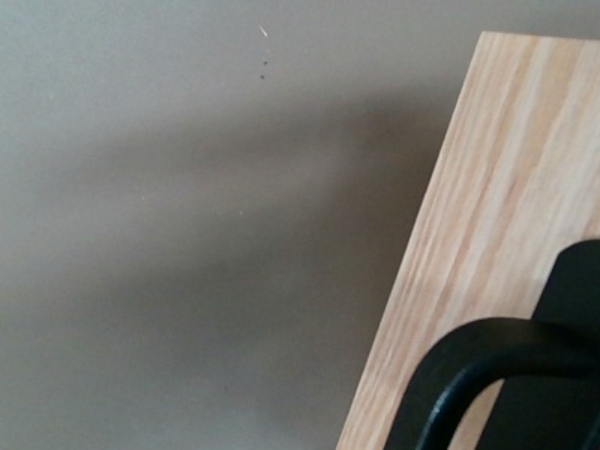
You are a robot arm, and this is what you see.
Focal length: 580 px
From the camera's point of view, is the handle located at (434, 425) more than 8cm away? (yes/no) Yes.
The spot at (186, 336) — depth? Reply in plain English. Roughly 37.0cm.
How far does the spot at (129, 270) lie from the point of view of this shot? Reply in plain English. That's 34.6cm.
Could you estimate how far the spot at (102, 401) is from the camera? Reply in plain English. I'd estimate 37.0cm.
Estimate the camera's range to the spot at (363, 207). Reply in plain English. 37.3cm, roughly.
